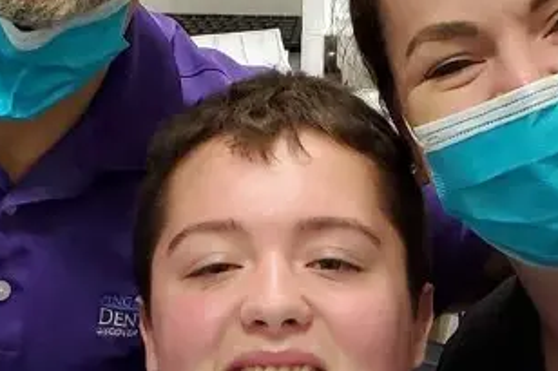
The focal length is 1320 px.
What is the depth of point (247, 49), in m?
2.74
